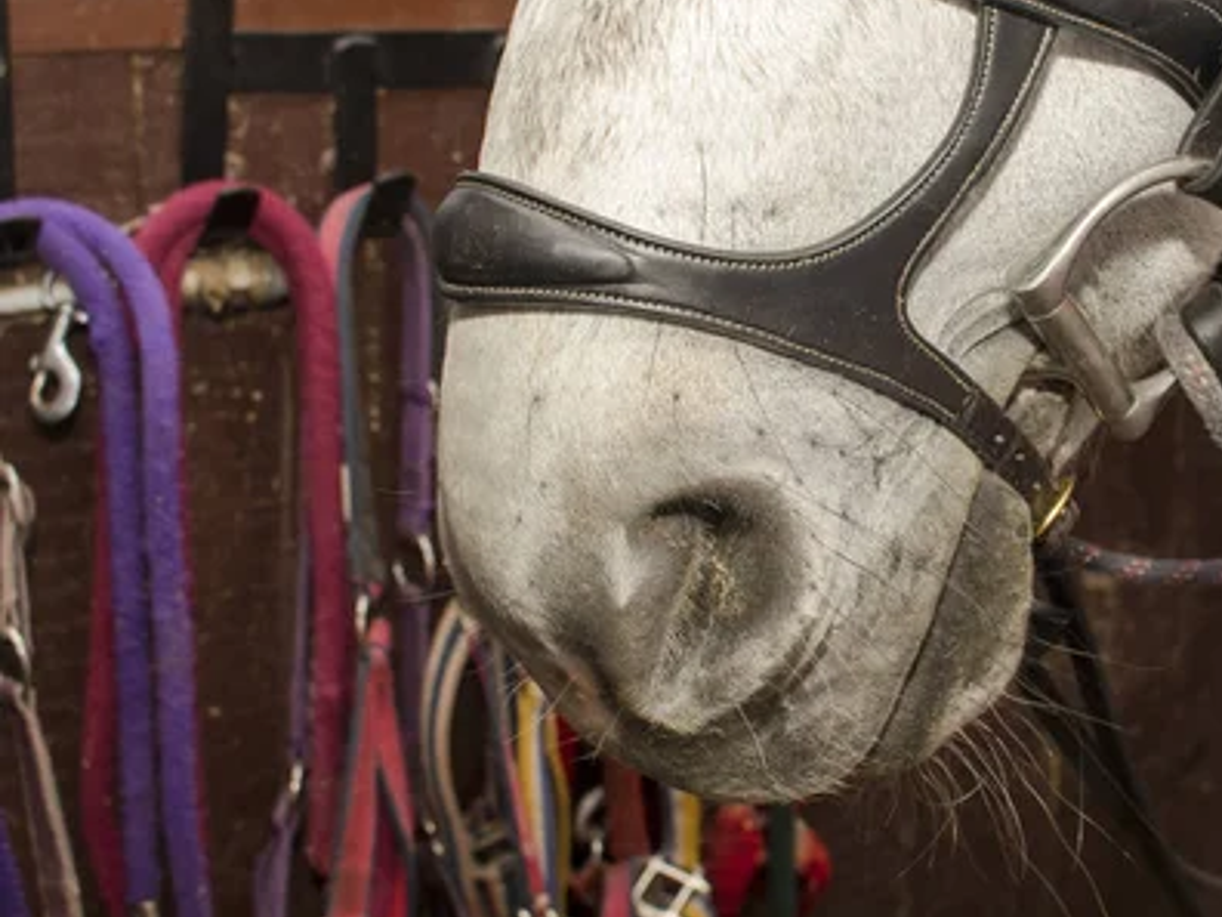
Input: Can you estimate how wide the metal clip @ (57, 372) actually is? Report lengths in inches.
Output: 1.0 in, roughly.
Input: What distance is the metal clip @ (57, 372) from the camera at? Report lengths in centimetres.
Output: Looks like 129.9 cm.
